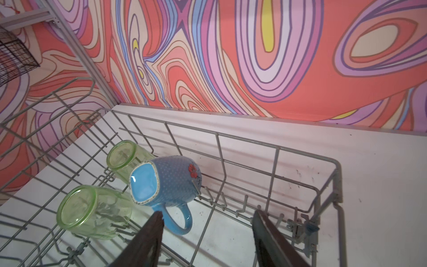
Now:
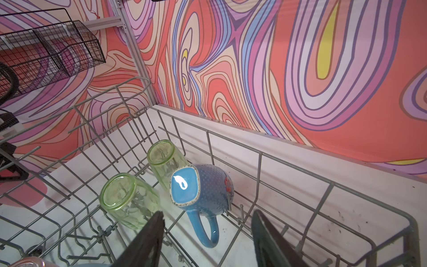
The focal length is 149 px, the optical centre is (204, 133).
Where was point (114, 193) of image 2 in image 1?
[74, 209]
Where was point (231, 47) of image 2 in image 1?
[180, 30]
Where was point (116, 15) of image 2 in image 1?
[41, 8]
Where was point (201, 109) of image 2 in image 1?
[165, 101]
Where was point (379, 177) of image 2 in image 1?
[325, 133]
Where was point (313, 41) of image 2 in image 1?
[255, 15]
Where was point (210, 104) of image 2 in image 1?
[173, 94]
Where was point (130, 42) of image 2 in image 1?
[69, 38]
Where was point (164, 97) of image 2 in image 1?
[125, 95]
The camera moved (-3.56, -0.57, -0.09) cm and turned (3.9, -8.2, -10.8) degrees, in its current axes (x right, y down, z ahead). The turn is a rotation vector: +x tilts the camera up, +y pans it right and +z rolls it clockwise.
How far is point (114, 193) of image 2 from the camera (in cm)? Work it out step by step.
Match in image 1: (74, 209)
Lens distortion: small, but non-square pixels can throw off triangulation
Depth: about 26.3 cm
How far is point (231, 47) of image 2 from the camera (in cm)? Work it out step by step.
Match in image 1: (180, 30)
Lens distortion: small, but non-square pixels can throw off triangulation
Depth: about 45.6 cm
